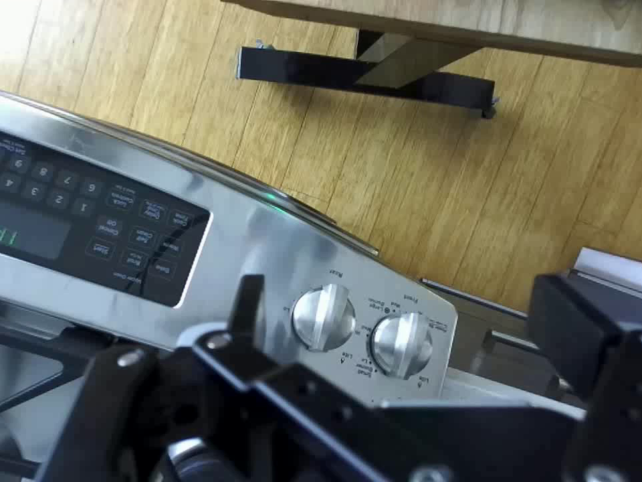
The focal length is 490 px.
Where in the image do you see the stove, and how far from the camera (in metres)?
(239, 248), 0.389 metres

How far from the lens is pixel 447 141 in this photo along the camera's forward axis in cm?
132.2

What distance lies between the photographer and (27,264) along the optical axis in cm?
35.5

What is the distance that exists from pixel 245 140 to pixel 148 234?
0.909 meters

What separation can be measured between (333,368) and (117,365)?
12.10 inches

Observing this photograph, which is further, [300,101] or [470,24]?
[300,101]

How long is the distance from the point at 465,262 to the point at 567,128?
1.483 ft

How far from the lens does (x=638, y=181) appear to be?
141.6 centimetres

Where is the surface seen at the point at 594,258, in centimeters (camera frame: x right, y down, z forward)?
(76.6, 5.0, 140.6)

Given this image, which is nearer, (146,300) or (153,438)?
(153,438)

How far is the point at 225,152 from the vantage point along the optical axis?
1248 millimetres

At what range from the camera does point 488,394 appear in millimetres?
462

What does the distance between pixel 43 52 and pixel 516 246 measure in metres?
1.328

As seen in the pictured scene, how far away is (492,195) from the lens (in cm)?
136.4

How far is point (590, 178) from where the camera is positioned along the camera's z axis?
54.95 inches

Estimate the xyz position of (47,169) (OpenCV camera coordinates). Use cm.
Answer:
(-20.9, -5.4, 36.7)

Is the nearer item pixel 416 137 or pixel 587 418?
pixel 587 418

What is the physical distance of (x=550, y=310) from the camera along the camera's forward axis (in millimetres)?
150
